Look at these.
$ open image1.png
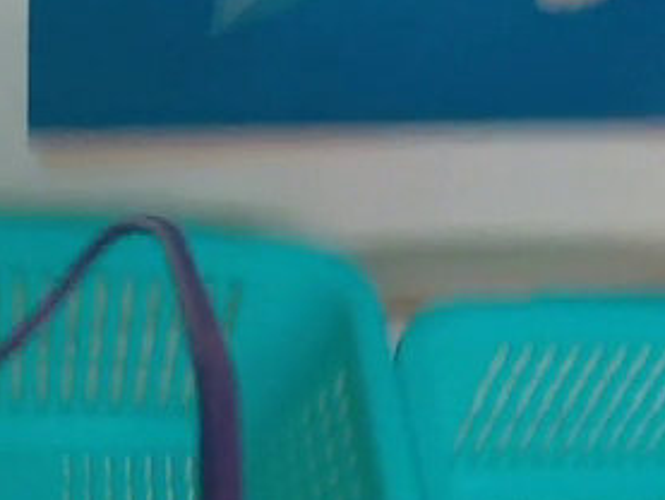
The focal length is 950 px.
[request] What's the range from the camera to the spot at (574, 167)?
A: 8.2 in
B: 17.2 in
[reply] B
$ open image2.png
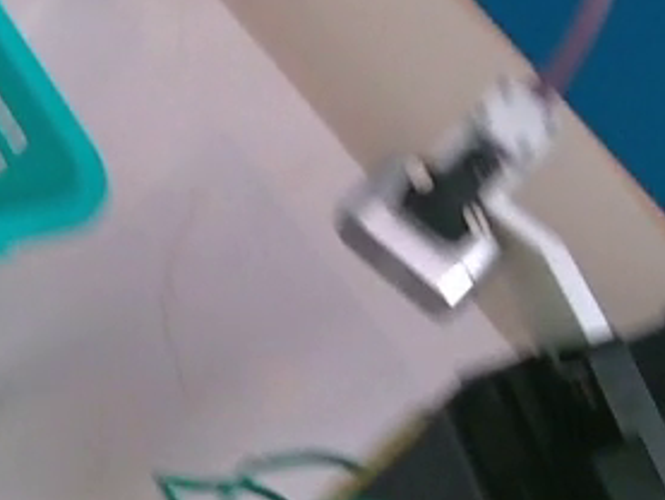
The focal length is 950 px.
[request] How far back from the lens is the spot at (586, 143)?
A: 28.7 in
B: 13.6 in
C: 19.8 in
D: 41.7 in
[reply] A
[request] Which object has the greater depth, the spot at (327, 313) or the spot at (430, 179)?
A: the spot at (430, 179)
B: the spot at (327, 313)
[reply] B
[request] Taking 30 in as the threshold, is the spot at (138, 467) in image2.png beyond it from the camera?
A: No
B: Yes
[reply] A
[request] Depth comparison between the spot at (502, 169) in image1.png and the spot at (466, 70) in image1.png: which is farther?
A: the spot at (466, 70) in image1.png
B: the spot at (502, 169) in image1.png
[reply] B
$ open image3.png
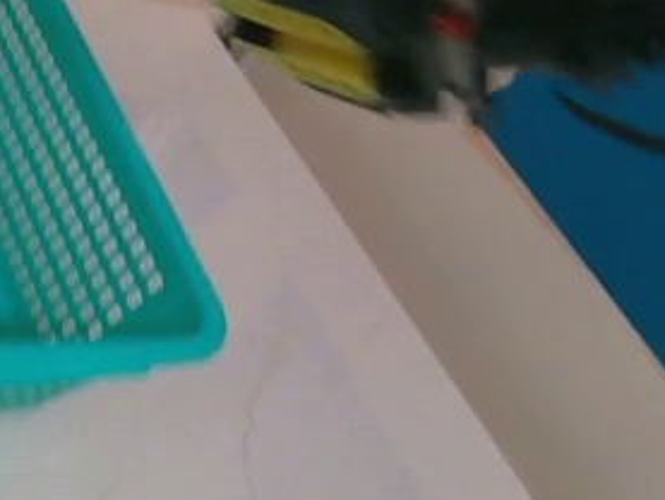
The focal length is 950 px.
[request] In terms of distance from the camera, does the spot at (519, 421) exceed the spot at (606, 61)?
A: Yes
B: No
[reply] A
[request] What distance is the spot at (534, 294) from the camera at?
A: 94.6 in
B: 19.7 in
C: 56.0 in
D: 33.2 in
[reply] D
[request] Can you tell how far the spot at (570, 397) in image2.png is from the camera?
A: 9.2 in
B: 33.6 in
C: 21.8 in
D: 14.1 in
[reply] A
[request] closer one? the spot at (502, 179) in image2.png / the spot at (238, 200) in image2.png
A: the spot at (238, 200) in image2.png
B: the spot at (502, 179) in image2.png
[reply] B
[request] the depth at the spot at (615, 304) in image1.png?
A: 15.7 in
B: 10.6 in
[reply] A
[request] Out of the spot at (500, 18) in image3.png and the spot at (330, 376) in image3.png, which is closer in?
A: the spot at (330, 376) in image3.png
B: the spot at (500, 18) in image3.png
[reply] B
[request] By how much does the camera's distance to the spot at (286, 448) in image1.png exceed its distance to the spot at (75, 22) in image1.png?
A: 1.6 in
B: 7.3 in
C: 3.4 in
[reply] C
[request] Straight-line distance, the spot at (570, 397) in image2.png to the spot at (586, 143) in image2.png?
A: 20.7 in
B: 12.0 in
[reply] A
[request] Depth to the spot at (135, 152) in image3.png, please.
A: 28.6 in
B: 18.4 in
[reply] B
